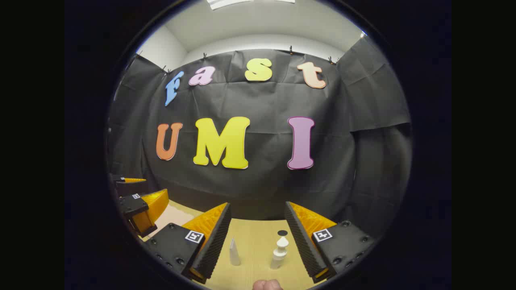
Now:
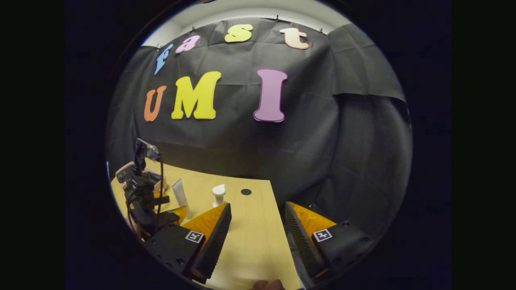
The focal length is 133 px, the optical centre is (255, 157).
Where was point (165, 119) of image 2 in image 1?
[185, 162]
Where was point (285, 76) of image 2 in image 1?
[312, 123]
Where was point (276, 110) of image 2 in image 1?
[307, 158]
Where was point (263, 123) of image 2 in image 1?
[295, 170]
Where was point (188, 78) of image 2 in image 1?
[210, 120]
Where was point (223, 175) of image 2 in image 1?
[256, 220]
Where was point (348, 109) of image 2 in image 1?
[362, 141]
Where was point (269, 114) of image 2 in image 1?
[301, 162]
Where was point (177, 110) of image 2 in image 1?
[201, 156]
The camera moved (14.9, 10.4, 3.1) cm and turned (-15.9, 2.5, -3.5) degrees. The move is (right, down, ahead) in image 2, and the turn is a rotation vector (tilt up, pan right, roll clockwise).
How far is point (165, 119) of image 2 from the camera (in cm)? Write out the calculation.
Match in image 1: (185, 162)
Lens distortion: too large to triangulate
Estimated depth ≈ 74.3 cm
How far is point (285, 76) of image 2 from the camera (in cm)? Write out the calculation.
Match in image 1: (312, 123)
Lens distortion: too large to triangulate
Estimated depth ≈ 60.6 cm
